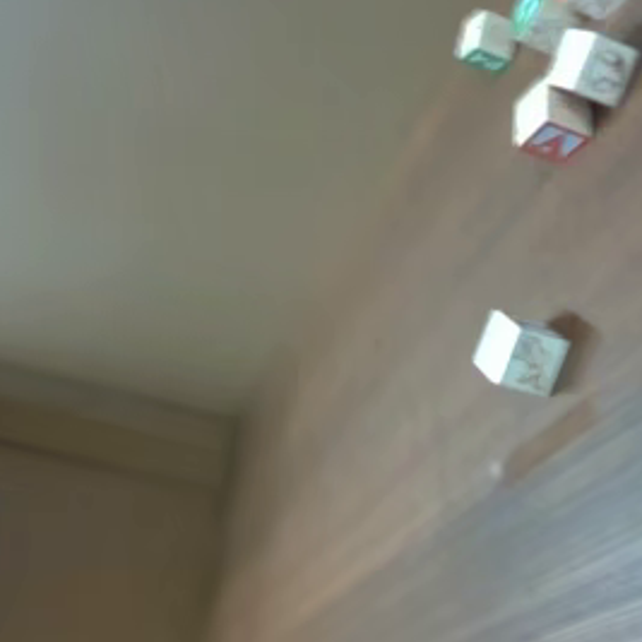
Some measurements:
the cream picture cube at (522, 352), width Roughly 4.1 centimetres.
For this image, determine the depth of the cream picture cube at (522, 352). Roughly 37.3 centimetres.
